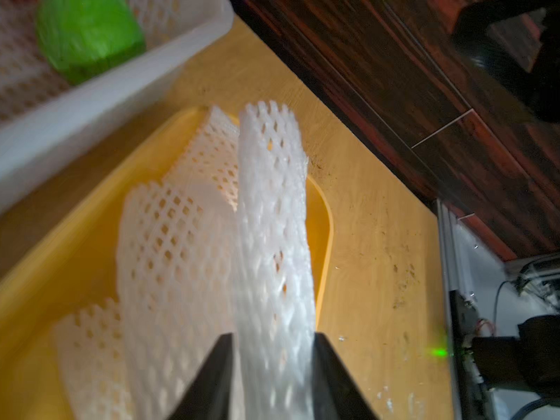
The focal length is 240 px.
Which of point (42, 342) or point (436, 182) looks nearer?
point (42, 342)

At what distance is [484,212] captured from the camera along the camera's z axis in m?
0.548

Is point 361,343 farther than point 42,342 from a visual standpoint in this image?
Yes

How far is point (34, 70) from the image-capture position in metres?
0.183

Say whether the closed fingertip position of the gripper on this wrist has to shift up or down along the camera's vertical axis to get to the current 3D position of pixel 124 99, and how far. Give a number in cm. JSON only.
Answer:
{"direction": "up", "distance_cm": 10.5}

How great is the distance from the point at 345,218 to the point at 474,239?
45.0 cm

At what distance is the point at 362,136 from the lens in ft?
1.707

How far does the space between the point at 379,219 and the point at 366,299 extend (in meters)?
0.146

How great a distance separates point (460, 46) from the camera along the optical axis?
129 mm

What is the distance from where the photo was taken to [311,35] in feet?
1.397

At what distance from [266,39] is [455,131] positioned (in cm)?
38.6

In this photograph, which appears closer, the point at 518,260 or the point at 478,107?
the point at 478,107

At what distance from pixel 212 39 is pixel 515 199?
0.625m

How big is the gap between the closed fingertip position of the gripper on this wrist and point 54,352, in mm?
140

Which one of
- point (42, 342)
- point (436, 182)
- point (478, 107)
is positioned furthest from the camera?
point (436, 182)

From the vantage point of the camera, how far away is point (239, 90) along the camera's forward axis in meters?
0.334

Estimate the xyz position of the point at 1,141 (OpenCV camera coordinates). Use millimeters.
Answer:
(-100, -23, 80)

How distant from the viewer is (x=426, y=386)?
12.59 inches

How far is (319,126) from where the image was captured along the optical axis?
41.5 cm

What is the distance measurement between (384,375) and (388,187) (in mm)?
306

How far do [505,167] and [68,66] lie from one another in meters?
0.654

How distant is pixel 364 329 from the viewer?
29.5 cm

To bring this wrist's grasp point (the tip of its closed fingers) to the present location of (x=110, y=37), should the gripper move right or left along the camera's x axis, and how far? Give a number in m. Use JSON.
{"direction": "left", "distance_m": 0.115}

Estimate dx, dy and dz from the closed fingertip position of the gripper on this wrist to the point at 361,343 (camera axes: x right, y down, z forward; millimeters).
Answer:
(101, 97, 189)

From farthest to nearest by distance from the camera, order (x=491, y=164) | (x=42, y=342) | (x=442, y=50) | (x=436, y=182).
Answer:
(x=436, y=182) → (x=491, y=164) → (x=442, y=50) → (x=42, y=342)

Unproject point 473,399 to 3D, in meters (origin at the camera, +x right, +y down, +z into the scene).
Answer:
(0.266, 0.246, 0.337)

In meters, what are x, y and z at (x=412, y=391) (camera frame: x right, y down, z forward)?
(0.165, 0.213, 0.301)
